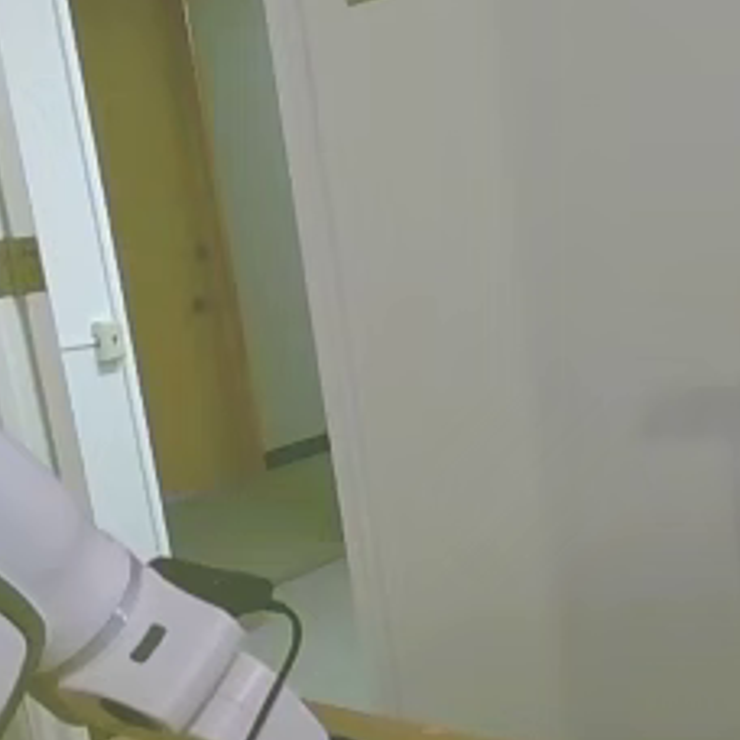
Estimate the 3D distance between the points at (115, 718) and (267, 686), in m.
0.077
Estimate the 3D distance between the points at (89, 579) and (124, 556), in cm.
3.2
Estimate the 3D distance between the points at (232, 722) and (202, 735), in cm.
1.5
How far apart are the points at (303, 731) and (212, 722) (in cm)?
5.2
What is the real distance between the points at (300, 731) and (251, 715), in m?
0.032
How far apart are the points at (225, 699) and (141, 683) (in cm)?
4.2
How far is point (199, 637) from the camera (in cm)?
62.1
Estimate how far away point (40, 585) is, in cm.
59.3
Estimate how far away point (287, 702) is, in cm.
64.3
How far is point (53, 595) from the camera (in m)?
0.601
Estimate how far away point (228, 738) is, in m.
0.623
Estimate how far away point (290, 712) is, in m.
0.645
